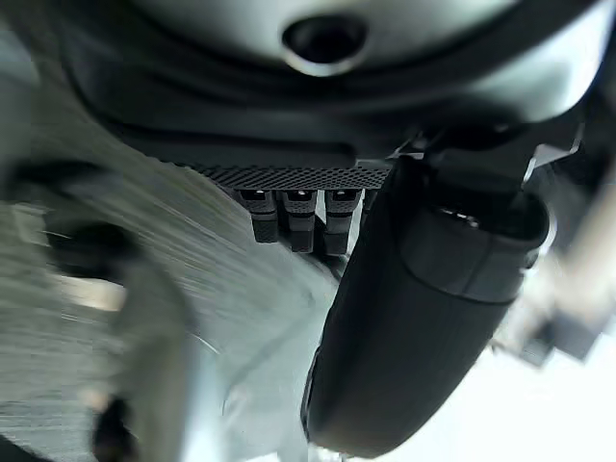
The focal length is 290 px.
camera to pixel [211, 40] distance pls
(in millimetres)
48
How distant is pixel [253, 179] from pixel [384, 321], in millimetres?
69
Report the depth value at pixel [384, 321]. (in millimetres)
65
